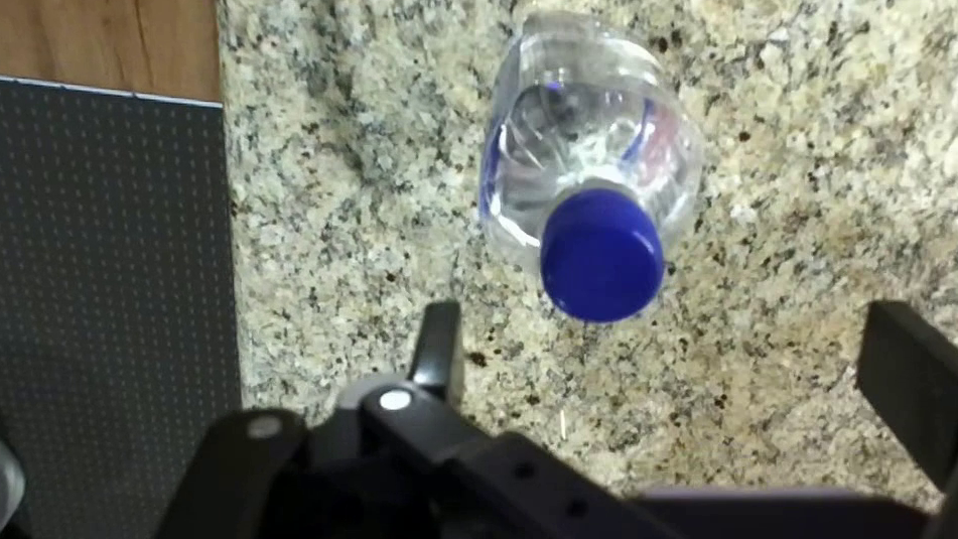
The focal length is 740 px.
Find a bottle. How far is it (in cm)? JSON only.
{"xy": [593, 159], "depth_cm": 20.0}
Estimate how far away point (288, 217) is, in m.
0.370
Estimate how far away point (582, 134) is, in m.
0.203
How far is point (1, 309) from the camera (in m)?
1.409
